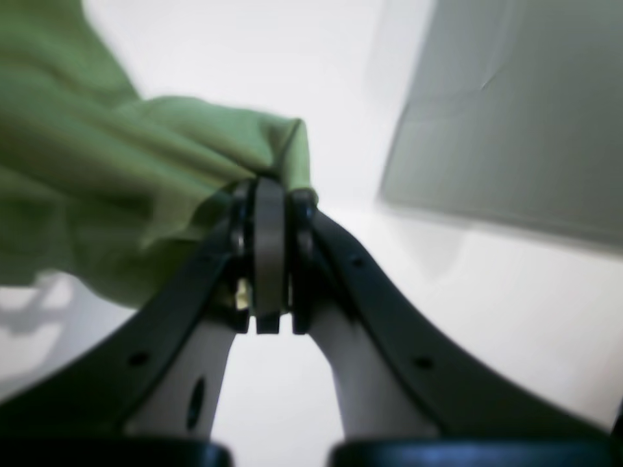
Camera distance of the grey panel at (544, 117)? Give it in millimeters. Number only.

305

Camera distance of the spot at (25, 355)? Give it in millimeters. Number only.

278

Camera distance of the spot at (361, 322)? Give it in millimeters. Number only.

68

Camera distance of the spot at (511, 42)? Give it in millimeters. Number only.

339

